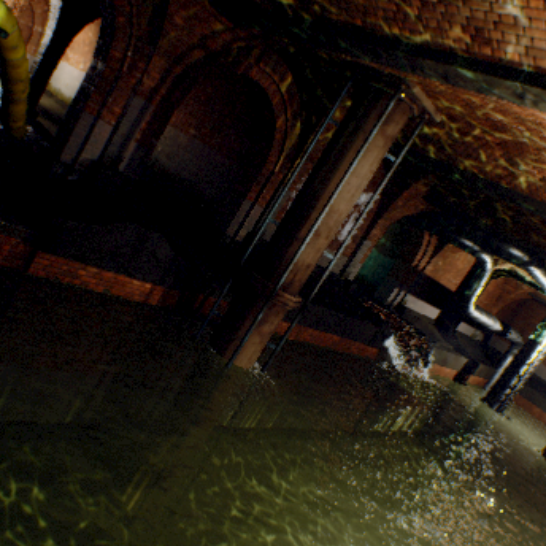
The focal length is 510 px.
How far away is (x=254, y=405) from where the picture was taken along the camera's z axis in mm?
14667

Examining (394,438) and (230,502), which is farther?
(394,438)

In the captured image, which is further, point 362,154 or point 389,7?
point 362,154

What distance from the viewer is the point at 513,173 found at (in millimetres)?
9662

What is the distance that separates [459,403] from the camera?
27.1 metres

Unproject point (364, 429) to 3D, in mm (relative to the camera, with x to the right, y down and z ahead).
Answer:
(3629, 6326, 20724)

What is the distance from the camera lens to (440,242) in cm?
2105

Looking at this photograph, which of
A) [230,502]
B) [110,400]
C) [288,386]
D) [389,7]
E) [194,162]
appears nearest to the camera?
[389,7]

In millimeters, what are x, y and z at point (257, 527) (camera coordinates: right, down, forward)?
(-408, 6313, 12524)

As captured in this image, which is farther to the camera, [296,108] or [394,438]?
[394,438]

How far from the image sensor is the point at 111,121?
10.1 meters

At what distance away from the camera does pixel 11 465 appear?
910cm

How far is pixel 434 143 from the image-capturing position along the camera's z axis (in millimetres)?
10782

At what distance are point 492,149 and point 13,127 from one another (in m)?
8.86

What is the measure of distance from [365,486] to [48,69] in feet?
54.8

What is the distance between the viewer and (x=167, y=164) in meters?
17.3

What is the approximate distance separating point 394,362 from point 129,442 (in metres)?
11.5

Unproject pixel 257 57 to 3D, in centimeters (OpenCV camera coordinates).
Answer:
(-38, -487, 1155)

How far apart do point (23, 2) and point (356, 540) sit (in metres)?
20.1

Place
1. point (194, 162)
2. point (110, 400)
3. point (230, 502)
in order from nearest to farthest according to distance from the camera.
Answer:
point (110, 400)
point (230, 502)
point (194, 162)

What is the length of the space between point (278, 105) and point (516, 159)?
5916mm

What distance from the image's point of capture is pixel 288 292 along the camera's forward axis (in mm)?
9675

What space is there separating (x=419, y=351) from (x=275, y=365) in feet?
26.3
